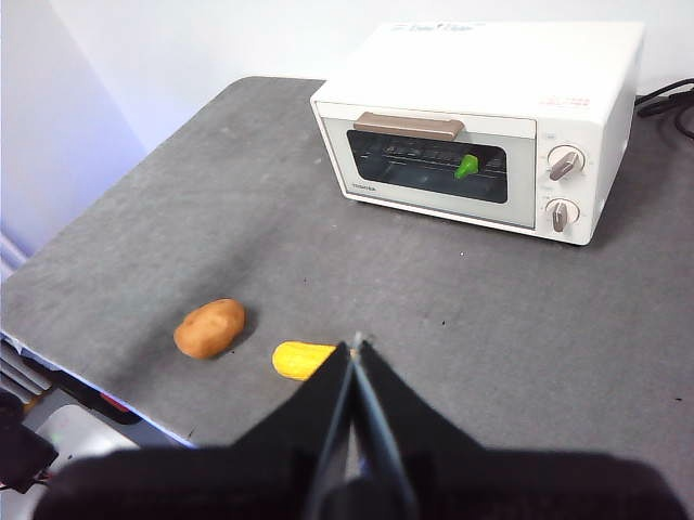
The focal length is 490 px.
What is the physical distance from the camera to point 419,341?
59.3 centimetres

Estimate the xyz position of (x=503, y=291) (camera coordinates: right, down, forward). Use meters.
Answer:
(0.185, 0.042, 0.613)

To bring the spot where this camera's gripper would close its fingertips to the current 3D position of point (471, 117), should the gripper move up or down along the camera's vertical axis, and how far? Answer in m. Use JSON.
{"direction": "up", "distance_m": 0.182}

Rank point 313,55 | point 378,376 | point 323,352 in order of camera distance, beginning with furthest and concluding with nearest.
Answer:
point 313,55
point 323,352
point 378,376

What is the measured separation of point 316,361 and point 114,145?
1415mm

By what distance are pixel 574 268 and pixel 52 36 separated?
153.4cm

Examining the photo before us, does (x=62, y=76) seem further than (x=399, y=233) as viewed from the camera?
Yes

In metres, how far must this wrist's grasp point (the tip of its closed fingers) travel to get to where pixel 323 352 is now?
0.446

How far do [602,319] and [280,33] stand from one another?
34.80 inches

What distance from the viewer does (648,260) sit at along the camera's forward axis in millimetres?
594

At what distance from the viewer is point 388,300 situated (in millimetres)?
646

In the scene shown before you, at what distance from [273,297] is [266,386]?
14.0 centimetres

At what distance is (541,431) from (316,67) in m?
0.899

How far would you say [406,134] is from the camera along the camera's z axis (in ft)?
1.878

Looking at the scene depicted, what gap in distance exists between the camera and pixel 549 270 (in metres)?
0.618

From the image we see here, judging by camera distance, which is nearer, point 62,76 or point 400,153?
point 400,153

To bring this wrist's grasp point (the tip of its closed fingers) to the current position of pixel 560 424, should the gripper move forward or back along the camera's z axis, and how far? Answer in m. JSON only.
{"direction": "forward", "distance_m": 0.358}

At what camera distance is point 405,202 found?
71.1 centimetres

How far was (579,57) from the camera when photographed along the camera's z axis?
55.1 centimetres

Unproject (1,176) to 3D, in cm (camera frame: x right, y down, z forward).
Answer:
(-100.4, -23.4, 138.9)

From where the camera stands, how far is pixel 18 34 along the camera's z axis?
52.33 inches

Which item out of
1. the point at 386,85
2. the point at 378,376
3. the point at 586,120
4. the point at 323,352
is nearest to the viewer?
the point at 378,376

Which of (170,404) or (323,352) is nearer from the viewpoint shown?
(323,352)

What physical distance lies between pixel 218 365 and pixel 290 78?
2.510 ft

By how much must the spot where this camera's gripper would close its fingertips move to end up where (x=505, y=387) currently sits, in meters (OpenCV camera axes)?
(0.162, 0.114, 0.397)

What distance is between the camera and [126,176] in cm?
102.6

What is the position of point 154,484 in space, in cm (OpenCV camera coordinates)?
(-2.1, 2.4, 5.2)
